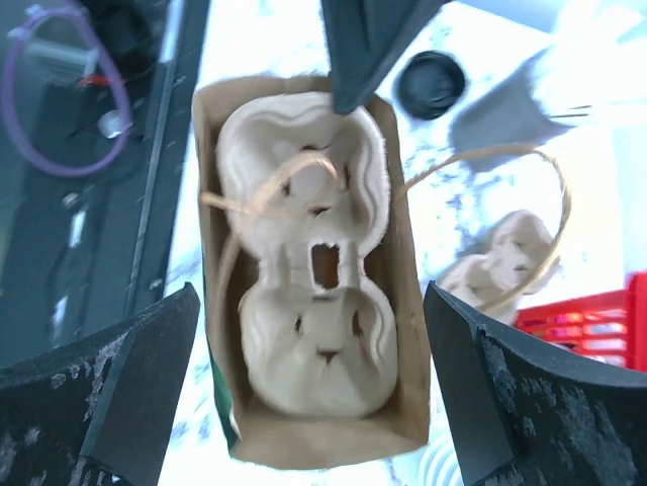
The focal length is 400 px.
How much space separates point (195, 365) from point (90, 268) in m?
0.156

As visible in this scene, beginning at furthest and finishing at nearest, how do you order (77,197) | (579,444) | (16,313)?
(77,197), (16,313), (579,444)

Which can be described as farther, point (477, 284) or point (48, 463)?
point (477, 284)

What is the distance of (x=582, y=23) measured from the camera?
0.443 metres

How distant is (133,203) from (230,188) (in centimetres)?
27.7

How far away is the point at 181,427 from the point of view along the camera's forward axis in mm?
429

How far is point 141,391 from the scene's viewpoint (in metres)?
0.103

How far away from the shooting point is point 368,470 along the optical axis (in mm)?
479

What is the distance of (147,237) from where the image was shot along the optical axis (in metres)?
0.457

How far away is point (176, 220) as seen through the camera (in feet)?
1.538

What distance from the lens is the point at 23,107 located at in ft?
1.434

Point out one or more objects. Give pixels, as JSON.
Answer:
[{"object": "bag", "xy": [303, 451]}]

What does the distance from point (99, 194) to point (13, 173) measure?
8.6 cm

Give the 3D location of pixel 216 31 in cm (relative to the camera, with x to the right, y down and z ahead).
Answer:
(-14.7, -28.5, 52.7)

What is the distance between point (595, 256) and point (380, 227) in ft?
1.942

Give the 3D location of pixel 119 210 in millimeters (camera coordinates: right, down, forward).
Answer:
(-236, -40, 452)

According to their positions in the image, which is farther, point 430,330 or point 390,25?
point 390,25

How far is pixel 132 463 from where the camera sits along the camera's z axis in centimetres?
9.9
